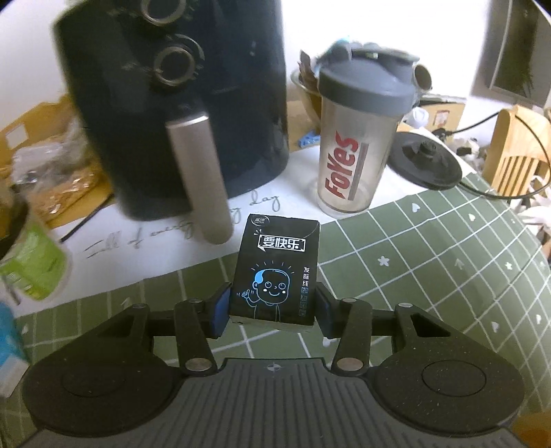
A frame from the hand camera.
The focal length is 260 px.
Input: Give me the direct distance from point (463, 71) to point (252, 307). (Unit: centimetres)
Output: It's about 105.8 centimetres.
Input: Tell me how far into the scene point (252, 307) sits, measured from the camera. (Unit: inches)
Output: Close to 4.9 inches.
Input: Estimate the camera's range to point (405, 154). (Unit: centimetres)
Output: Estimated at 35.4 centimetres.
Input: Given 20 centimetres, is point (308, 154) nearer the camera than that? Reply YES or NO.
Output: NO
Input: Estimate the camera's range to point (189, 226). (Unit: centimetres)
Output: I'd estimate 29.0 centimetres.
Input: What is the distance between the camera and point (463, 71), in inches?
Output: Estimated at 23.9 inches.
